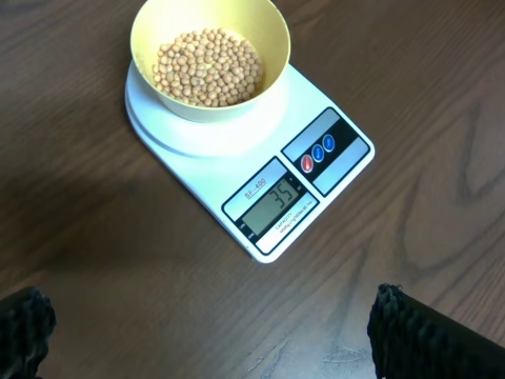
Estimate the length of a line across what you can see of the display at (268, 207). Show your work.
True size ≈ 5.1 cm
Edge pixels: (248, 227), (291, 186)
Size in the image = √((291 − 248)² + (227 − 186)²) = 59 px
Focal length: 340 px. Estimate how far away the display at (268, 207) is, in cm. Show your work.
Depth = focal length × true size / size in the image = 340 × 5.1 / 59 = 29.4 cm
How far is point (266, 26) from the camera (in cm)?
27.3
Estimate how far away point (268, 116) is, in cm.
29.0
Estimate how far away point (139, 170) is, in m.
0.307
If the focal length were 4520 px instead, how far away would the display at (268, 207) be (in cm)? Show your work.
Depth = focal length × true size / size in the image = 4520 × 5.1 / 59 = 390.7 cm
